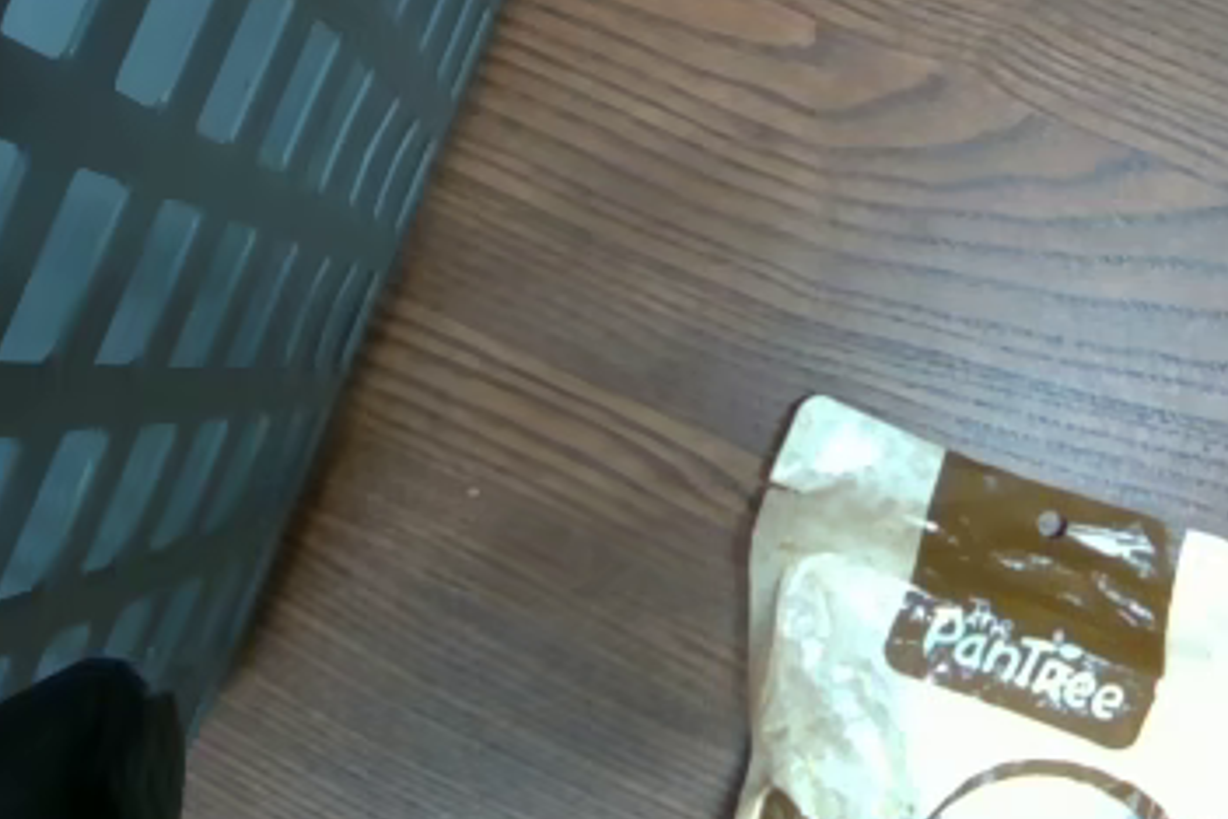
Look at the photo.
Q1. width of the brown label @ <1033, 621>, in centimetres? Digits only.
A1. 6.9

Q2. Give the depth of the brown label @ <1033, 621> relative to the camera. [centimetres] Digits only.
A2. 30.2

